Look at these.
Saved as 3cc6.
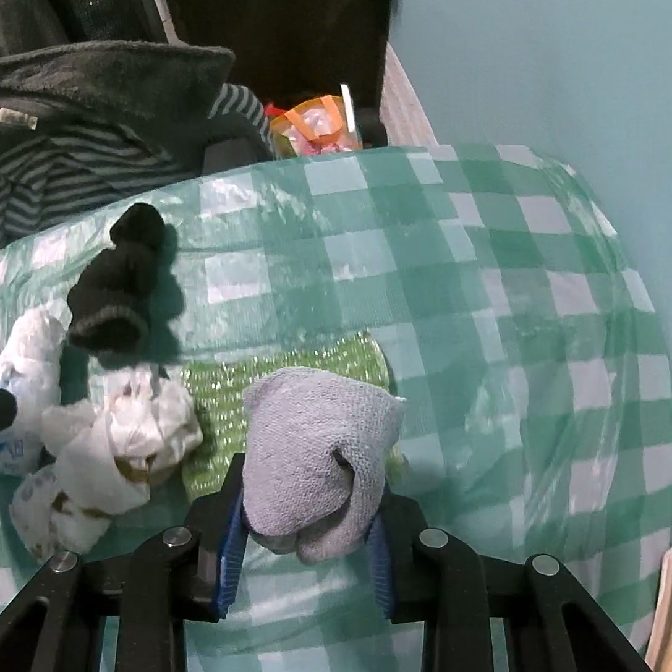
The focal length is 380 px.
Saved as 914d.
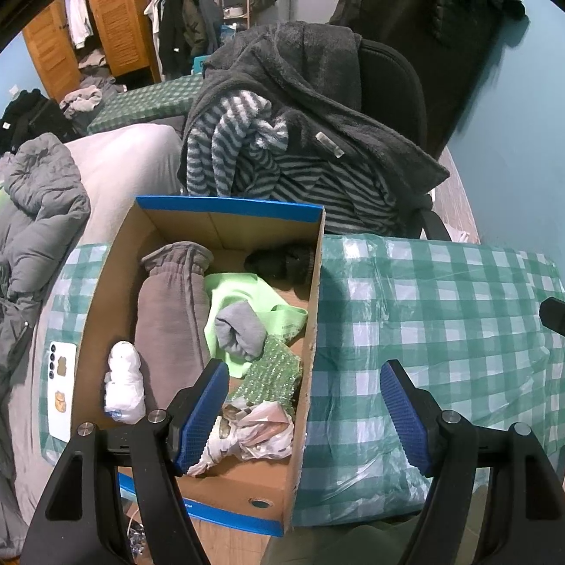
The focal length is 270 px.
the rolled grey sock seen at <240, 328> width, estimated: 0.054 metres
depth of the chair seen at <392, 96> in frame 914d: 0.371 metres
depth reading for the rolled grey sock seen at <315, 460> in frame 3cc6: 0.085 metres
